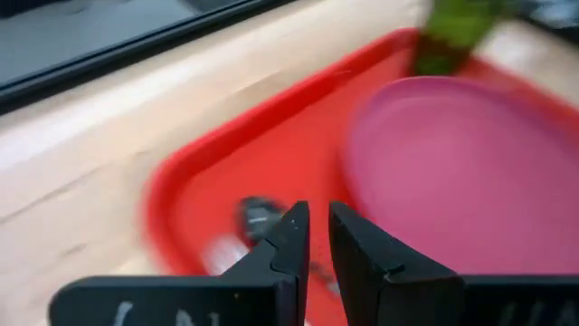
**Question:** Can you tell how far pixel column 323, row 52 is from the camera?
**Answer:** roughly 41.5 cm

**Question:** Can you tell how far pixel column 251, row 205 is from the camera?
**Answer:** roughly 23.8 cm

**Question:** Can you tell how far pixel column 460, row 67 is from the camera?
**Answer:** roughly 34.7 cm

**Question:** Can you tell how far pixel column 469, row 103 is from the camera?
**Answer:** roughly 33.3 cm

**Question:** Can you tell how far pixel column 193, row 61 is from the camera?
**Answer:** roughly 36.7 cm

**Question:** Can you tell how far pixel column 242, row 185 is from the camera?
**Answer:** roughly 27.0 cm

